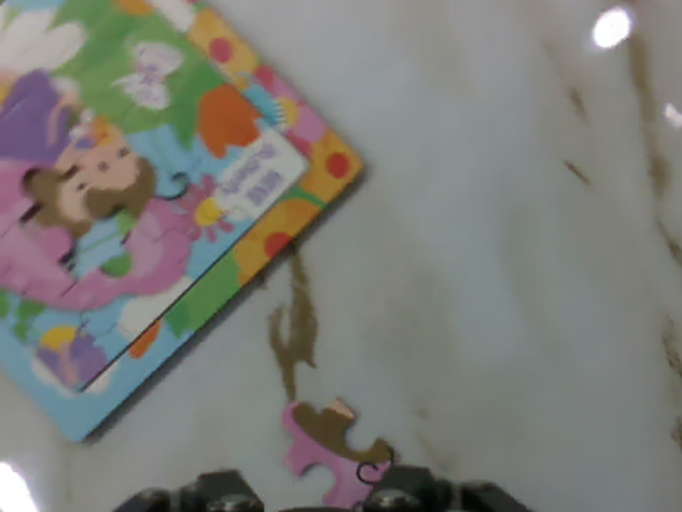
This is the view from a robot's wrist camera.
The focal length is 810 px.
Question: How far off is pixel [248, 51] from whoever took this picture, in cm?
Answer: About 29.1 cm.

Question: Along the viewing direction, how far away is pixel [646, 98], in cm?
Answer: About 28.7 cm.

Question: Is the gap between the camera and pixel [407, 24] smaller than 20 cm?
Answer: No.

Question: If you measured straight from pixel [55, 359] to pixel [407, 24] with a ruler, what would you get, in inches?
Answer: About 6.9 in.

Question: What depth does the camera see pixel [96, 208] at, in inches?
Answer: About 11.6 in.

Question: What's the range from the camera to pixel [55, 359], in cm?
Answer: About 29.7 cm.

